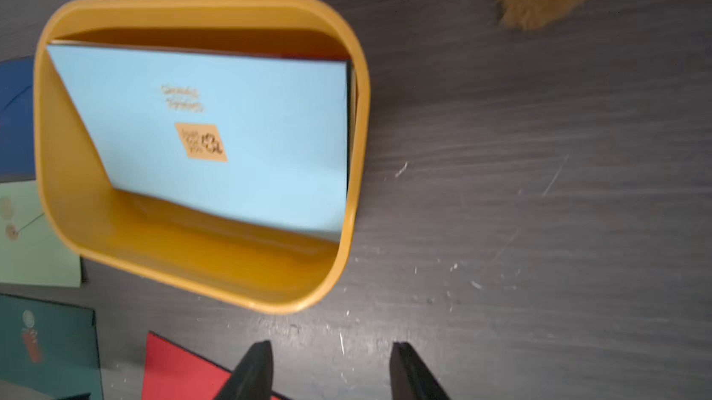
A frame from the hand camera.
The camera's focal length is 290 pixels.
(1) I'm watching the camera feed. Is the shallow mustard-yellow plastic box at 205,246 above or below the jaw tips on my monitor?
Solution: Above.
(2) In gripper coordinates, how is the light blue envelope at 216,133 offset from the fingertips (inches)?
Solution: Left: 3.3 inches / up: 1.4 inches / forward: 4.9 inches.
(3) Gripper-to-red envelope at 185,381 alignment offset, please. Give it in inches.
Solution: Left: 6.1 inches / down: 7.7 inches.
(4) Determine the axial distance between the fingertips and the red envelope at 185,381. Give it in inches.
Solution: 4.4 inches.
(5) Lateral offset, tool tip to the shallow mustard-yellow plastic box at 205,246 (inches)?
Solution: Left: 4.2 inches.
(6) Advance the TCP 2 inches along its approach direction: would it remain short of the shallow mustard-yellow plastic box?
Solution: Yes.
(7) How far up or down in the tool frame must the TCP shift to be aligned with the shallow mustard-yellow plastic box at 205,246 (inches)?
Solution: Down: 1.9 inches.
